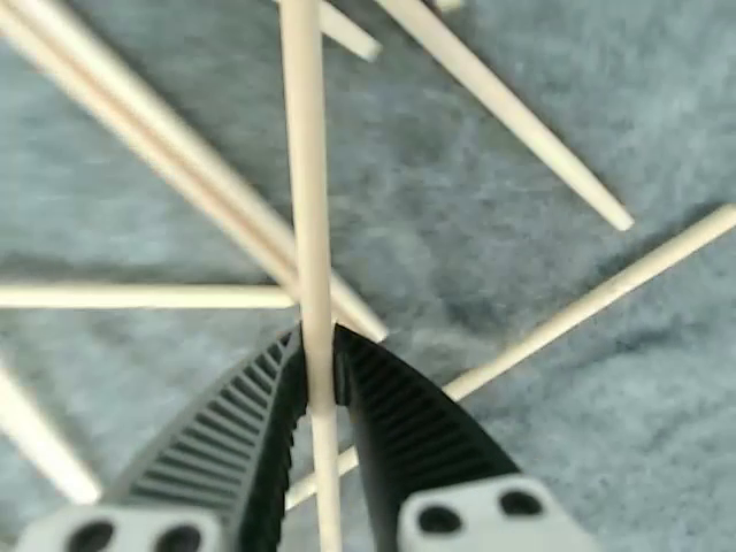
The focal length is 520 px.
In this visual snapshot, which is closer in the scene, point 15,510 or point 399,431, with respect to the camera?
point 399,431

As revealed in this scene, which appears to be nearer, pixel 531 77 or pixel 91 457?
pixel 531 77

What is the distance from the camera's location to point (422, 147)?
0.14 meters

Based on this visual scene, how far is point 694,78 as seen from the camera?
0.422 ft

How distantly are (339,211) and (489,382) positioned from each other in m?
0.07

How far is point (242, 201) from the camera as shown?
0.14 meters

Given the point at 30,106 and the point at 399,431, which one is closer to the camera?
the point at 399,431

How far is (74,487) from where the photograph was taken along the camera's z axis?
18.0cm

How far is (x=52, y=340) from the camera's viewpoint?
15.7 centimetres

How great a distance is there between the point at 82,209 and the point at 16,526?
129 mm

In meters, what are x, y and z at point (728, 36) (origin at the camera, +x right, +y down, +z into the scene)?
(0.088, -0.058, 0.124)

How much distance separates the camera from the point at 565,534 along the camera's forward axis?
2.76 inches

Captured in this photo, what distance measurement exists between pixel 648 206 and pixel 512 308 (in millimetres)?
46

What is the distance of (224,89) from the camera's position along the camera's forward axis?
0.425ft

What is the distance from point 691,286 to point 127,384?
0.569 feet

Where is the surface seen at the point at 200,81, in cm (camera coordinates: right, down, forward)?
(-4.1, -4.9, 12.9)

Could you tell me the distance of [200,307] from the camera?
0.15 metres

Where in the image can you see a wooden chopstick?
(306, 174)
